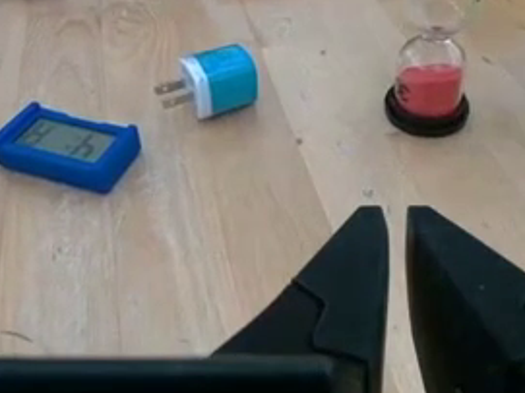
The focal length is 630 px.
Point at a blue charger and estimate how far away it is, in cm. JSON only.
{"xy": [217, 78], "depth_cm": 32.6}
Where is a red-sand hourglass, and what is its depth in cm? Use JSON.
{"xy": [431, 45], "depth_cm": 30.9}
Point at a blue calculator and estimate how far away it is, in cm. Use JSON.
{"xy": [62, 146], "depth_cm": 30.1}
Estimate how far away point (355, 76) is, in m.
0.37
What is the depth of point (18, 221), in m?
0.28
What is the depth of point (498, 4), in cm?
44.4
